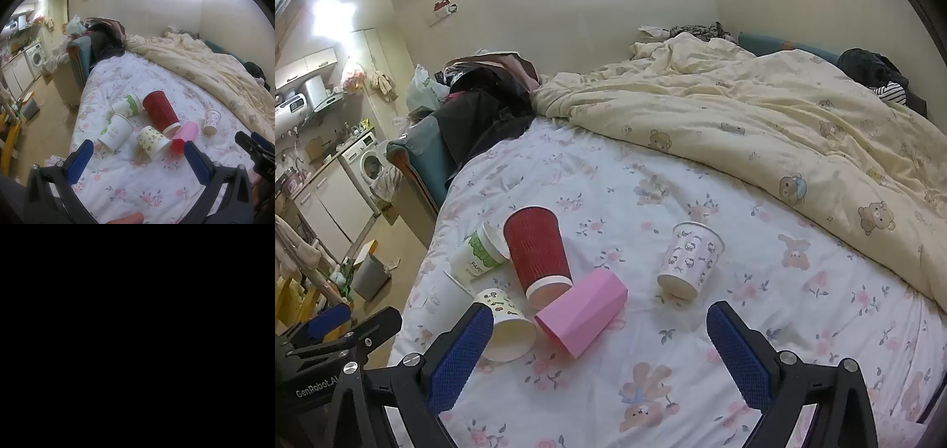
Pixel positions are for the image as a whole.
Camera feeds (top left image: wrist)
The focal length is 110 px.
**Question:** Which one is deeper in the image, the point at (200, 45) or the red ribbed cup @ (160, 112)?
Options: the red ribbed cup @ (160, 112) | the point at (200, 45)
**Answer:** the point at (200, 45)

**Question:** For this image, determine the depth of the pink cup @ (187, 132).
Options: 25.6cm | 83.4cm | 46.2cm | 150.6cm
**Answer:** 25.6cm

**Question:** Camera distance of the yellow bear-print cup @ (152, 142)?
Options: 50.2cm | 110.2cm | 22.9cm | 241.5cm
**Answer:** 22.9cm

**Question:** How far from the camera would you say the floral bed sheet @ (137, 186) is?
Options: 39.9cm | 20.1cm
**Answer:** 20.1cm

